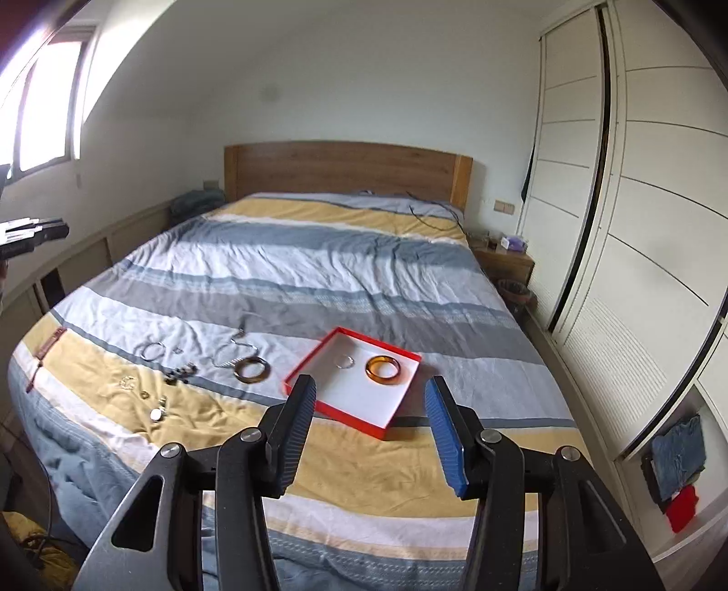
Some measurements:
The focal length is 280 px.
Query: Which is farther away in this picture, the nightstand near (503, 261) or the watch near (158, 412)? Use a full sentence.
Result: As for the nightstand near (503, 261) and the watch near (158, 412), the farther away is the nightstand.
Query: The red tray near (346, 416): how wide? Tell me briefly.
Result: The red tray near (346, 416) has a width of 0.211 meters.
Query: When you look at this picture and think about how far things are from the camera, which would you say is nearer, the red tray near (346, 416) or the wooden headboard near (346, 171)? Use a full sentence.
Result: Weighing the red tray near (346, 416) against the wooden headboard near (346, 171) for camera distance, the nearer is the red tray.
